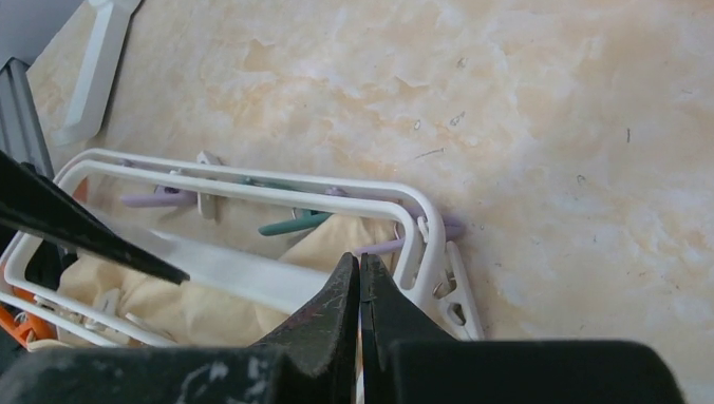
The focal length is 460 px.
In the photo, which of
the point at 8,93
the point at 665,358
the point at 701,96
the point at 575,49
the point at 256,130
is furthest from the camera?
the point at 8,93

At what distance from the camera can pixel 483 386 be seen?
0.03m

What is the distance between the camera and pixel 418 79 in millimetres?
289

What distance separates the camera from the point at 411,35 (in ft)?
0.99

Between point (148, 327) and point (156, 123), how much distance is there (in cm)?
19.9

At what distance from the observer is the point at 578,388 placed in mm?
32

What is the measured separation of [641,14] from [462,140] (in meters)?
0.11

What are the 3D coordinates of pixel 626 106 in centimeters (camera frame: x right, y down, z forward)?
(13.6, -4.9, 22.3)

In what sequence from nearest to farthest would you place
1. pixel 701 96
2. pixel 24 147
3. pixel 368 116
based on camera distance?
1. pixel 701 96
2. pixel 368 116
3. pixel 24 147

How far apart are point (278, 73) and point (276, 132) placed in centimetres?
5.2

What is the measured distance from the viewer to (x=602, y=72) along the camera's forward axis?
0.23 metres

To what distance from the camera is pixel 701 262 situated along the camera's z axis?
0.621 ft

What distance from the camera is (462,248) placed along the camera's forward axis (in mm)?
244

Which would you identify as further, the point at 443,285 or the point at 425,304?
the point at 443,285

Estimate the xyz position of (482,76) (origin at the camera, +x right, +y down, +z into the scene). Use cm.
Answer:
(7.5, -7.5, 26.8)

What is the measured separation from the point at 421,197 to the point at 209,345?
15.1 centimetres

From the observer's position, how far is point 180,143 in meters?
0.39

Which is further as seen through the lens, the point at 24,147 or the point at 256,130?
the point at 24,147

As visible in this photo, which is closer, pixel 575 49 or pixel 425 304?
pixel 425 304

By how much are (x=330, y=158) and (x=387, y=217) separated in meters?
0.08

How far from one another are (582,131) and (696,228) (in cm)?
6.9

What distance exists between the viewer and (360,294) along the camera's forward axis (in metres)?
0.11

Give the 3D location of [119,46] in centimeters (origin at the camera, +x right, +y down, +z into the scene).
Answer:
(-24.3, -16.0, 47.5)
